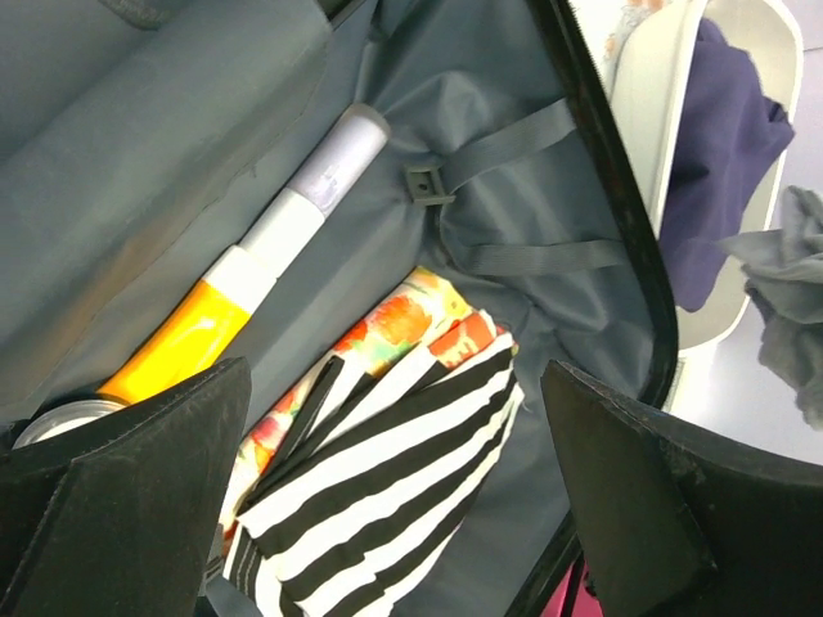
Left or right: where is the striped cloth at (x=338, y=539) relative to the jaws?
left
distance gripper fingertips→the grey cloth at (x=792, y=309) (mm)?
339
Along the gripper's pointing direction, would the striped cloth at (x=338, y=539) lie beyond a 36 mm advance?
no
